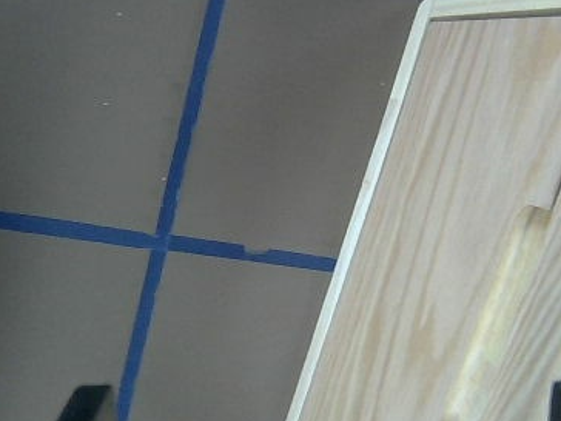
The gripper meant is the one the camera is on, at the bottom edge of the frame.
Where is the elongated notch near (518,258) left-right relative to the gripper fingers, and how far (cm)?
Right 10 centimetres

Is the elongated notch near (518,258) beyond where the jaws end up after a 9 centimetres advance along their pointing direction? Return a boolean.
True

